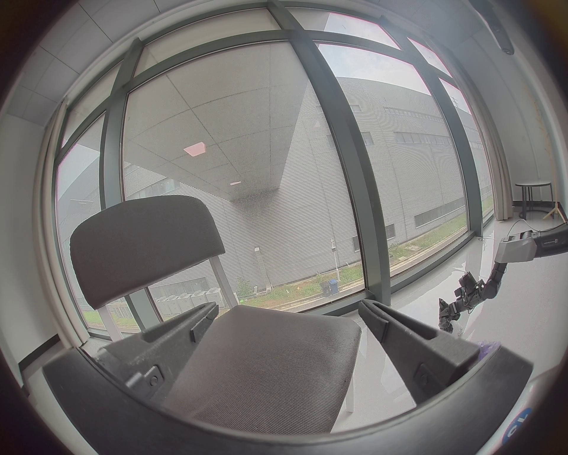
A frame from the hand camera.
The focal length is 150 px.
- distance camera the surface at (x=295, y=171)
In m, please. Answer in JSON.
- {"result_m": 0.879}
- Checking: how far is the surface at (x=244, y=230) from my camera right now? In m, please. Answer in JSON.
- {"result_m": 0.887}
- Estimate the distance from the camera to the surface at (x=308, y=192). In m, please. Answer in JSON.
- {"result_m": 0.885}
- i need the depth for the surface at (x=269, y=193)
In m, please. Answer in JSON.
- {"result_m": 0.885}
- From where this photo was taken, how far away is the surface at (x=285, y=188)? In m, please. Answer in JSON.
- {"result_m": 0.888}
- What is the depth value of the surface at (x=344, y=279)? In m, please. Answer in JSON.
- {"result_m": 0.971}
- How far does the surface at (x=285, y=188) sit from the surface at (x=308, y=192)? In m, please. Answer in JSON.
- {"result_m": 0.136}
